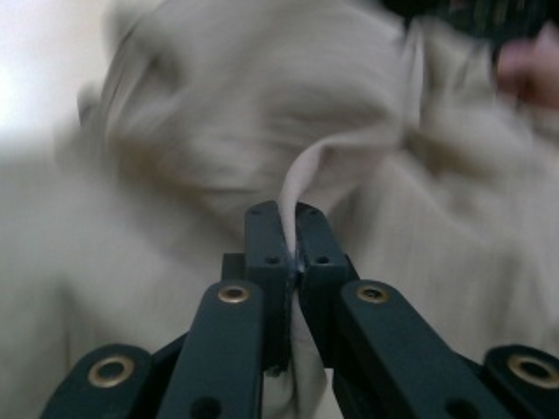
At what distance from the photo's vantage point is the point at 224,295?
0.071m

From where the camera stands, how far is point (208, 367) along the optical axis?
5.3 centimetres

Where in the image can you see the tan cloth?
[138,262]

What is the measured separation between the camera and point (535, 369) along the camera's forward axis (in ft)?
0.197

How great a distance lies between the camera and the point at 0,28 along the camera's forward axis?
0.250 m

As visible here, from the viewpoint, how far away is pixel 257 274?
0.262ft

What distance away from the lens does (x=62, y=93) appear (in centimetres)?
23.4

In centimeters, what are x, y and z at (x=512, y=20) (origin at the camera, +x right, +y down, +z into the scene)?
(20.2, -16.5, 34.7)

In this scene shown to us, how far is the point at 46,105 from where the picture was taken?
22.2 cm

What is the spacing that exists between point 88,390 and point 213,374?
0.018m

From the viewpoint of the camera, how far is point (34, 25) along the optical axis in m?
0.264

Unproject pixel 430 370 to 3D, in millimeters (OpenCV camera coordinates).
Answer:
(21, 22, 54)
